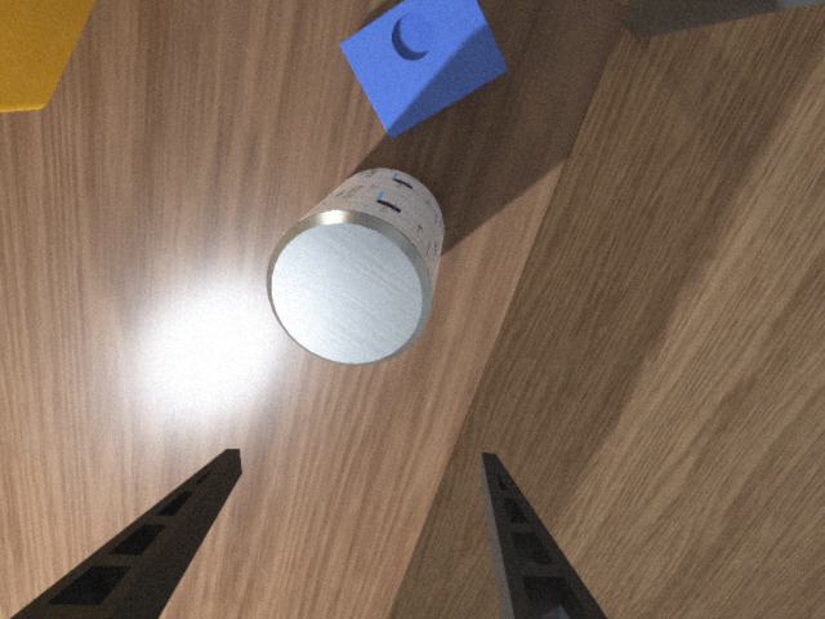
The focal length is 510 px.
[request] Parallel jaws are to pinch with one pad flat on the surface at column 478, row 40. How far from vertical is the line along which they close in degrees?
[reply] 0
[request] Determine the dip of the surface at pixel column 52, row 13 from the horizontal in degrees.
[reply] 90
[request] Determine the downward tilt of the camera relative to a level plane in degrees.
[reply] 64
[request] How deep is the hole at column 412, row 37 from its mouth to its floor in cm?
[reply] 0.4
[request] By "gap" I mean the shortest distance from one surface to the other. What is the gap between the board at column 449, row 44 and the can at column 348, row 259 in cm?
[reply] 1.8
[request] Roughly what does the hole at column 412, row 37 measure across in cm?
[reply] 2.1
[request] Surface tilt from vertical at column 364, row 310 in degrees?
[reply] 90
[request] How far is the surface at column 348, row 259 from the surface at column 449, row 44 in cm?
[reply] 12.9
